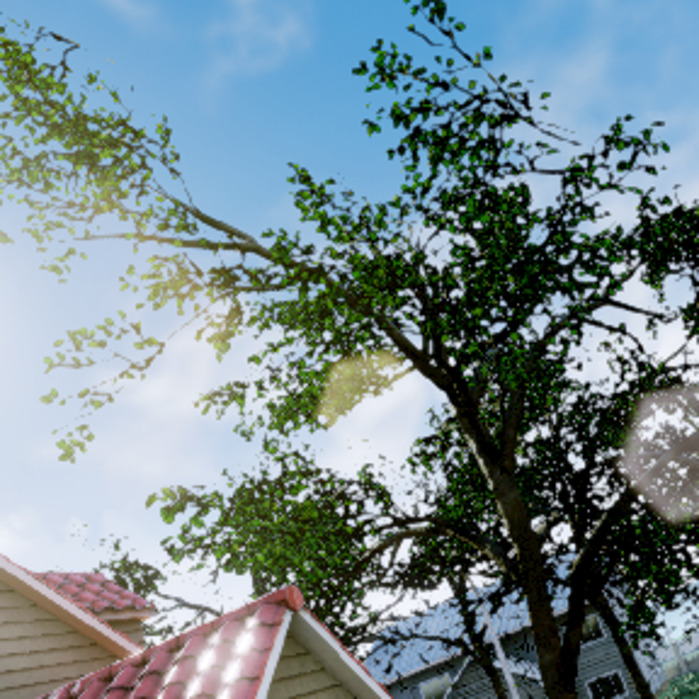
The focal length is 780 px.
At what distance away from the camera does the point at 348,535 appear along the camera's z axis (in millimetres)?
11666

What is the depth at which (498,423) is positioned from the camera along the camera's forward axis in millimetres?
14681

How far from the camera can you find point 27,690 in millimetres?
12705

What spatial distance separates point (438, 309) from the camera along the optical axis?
10.7 meters

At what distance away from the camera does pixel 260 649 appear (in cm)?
910

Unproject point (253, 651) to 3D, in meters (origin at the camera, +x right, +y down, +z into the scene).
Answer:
(-1.02, 3.55, 9.08)

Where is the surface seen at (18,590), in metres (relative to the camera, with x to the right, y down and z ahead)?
(-5.09, 4.00, 13.48)

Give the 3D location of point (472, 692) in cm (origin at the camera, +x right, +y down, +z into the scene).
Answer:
(630, 1751, 3720)

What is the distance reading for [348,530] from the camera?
37.2 feet

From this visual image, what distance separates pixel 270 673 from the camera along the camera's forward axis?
8876mm

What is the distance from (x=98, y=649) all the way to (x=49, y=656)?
98 cm

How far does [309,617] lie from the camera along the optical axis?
10.1 metres

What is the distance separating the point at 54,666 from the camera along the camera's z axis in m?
13.3
